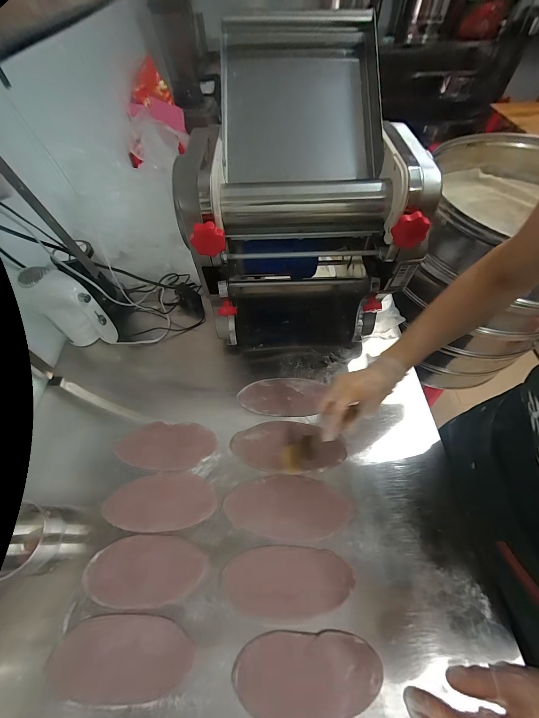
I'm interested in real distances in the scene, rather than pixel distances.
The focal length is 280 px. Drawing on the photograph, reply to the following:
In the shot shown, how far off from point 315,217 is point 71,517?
65.4 cm

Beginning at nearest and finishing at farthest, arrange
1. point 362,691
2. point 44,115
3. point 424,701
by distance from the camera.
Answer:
point 424,701 → point 362,691 → point 44,115

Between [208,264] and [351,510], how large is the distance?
1.522 ft

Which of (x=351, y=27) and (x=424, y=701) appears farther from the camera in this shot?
(x=351, y=27)

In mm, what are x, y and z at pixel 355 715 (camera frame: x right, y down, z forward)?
(104, 433, 339)

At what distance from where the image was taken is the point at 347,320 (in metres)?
0.684

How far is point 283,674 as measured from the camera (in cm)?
35.7

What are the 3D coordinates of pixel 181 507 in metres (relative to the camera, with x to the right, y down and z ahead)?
(-0.146, 0.248, 0.465)

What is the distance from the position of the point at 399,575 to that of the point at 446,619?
73 mm

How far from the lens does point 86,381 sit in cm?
77.7

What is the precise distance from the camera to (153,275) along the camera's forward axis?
2.386 ft

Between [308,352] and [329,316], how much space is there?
0.130m

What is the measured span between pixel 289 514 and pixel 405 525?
188 millimetres

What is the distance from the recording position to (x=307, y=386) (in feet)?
1.919

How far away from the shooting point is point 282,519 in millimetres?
454

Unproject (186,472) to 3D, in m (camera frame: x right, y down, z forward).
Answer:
(-0.147, 0.202, 0.498)

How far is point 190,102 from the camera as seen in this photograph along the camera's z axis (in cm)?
142.3

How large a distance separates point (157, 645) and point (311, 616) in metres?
0.210

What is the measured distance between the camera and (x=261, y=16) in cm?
43.7

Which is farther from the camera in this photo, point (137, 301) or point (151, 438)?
point (137, 301)

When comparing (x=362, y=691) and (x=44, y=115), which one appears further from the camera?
(x=44, y=115)

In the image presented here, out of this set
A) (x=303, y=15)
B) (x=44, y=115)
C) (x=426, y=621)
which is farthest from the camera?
(x=44, y=115)

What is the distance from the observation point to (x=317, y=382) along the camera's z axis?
1.936ft
